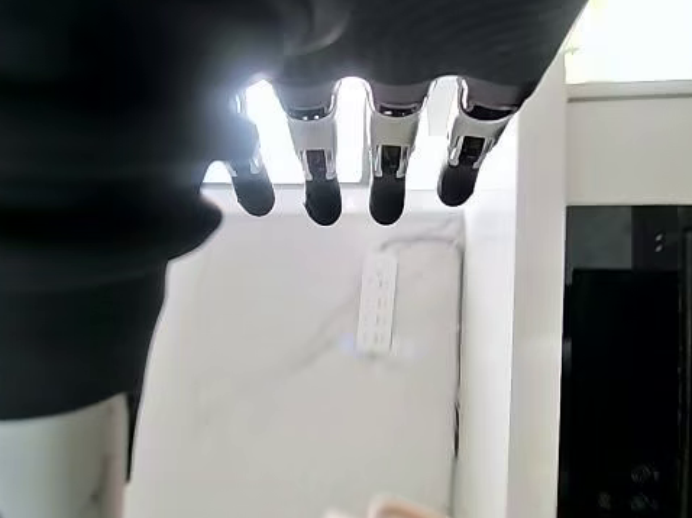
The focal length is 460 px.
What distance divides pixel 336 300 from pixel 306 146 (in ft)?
2.803

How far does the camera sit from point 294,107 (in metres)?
0.120

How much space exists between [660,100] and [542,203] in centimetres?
16.1

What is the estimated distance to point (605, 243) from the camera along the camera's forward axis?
422 mm

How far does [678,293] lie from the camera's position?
41.2 centimetres

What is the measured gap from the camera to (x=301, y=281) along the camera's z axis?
39.53 inches

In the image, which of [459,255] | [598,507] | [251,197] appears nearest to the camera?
[251,197]

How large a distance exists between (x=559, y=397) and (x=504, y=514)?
0.369ft

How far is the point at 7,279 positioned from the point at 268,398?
39.34 inches

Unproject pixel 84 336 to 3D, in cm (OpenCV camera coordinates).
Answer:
(-3.4, 1.0, 6.0)

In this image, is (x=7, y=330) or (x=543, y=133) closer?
(x=7, y=330)

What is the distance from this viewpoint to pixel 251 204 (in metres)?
0.167

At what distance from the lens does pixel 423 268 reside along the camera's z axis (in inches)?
37.75

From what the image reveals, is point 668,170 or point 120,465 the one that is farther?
point 668,170

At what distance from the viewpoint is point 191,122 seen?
2.37 inches

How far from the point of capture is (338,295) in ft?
3.237

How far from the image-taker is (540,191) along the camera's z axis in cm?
40.1

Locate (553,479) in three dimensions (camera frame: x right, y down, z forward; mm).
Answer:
(180, 192, 384)

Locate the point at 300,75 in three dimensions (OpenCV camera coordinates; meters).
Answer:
(-0.009, -0.034, 0.089)

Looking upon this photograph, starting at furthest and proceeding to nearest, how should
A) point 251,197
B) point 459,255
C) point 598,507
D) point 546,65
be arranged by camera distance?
1. point 459,255
2. point 598,507
3. point 251,197
4. point 546,65

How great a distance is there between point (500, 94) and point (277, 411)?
979 mm

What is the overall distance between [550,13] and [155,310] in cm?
7.8

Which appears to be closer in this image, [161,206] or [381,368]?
[161,206]
